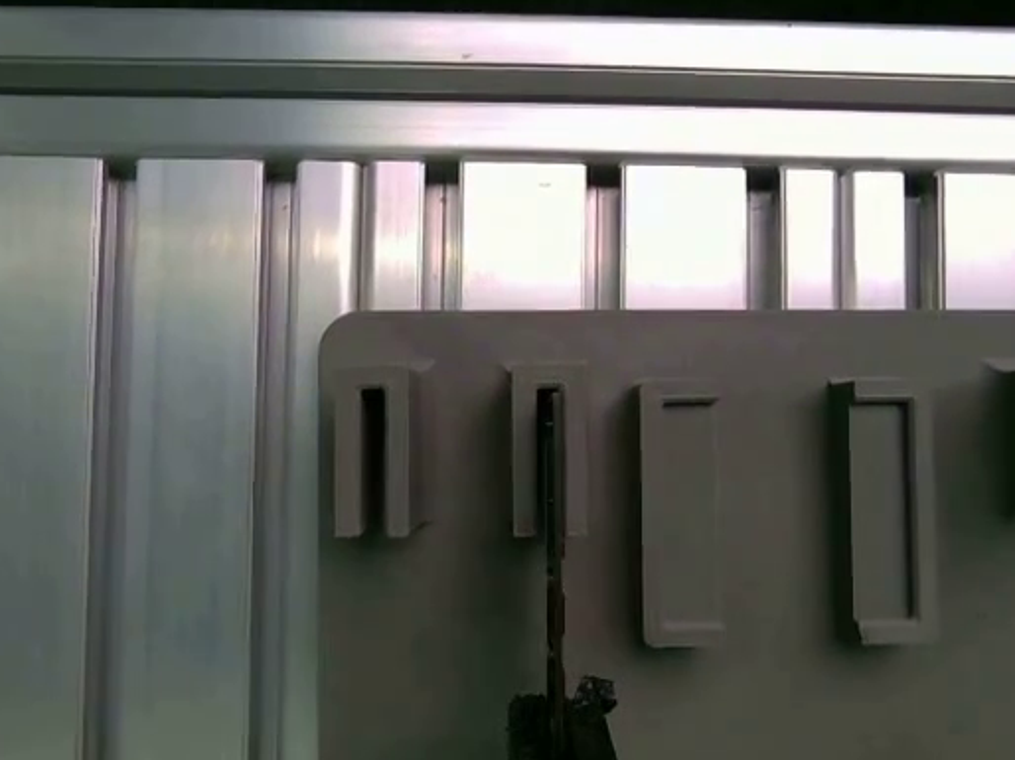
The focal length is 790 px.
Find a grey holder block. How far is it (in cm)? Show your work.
Location: (881, 421)
Opposite edges: (878, 380), (890, 645)
Size in the image = sqrt((890 - 878)^2 + (645 - 380)^2) = 265 px
True size ≈ 5.8 cm
Depth = focal length * true size / size in the image = 790 * 5.8 / 265 = 17.3 cm
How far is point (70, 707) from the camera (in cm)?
18.4
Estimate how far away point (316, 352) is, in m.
0.187
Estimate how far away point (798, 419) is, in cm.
18.2
